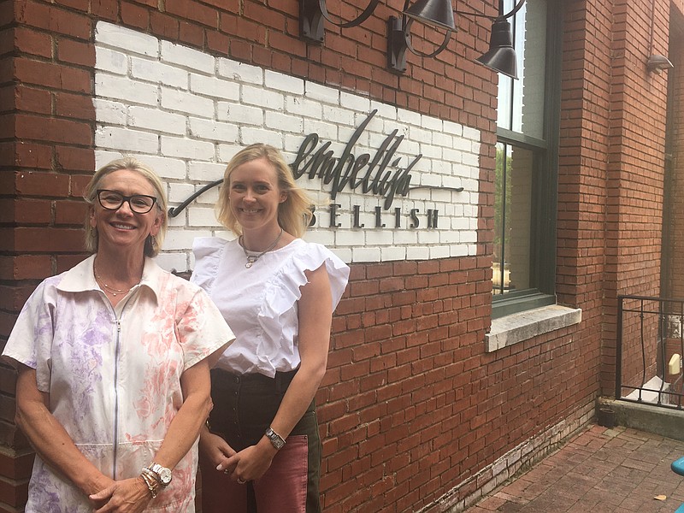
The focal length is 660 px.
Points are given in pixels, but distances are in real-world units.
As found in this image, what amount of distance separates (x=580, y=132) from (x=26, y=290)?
527 centimetres

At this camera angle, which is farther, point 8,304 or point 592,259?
point 592,259

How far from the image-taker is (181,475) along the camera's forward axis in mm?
1959

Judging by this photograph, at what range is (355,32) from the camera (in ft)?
11.2

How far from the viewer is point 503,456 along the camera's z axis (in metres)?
5.01

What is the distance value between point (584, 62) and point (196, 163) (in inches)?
183

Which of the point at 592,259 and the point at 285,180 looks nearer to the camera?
the point at 285,180

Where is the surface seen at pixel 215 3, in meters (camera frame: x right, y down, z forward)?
(-0.51, -1.02, 2.66)

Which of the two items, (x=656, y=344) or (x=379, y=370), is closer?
(x=379, y=370)

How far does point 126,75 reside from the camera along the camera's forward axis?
7.70ft

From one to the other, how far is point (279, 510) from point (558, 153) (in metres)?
4.86

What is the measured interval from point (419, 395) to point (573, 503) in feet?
5.02

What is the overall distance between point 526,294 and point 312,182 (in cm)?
345

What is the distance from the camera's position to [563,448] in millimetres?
5891

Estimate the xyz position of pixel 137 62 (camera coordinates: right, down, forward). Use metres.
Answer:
(-0.74, -0.70, 2.38)

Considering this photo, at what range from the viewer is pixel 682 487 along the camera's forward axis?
4.93 metres

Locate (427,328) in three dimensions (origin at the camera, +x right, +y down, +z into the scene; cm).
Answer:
(53, 45, 409)

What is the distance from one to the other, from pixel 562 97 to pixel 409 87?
2.88 metres

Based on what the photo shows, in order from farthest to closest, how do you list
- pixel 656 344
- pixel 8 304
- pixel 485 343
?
pixel 656 344
pixel 485 343
pixel 8 304

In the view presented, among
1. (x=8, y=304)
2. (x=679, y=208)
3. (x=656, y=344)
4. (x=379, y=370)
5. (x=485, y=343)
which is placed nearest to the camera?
(x=8, y=304)

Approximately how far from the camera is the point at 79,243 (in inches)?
87.1

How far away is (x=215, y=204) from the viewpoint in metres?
2.55

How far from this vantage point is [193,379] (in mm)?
1969
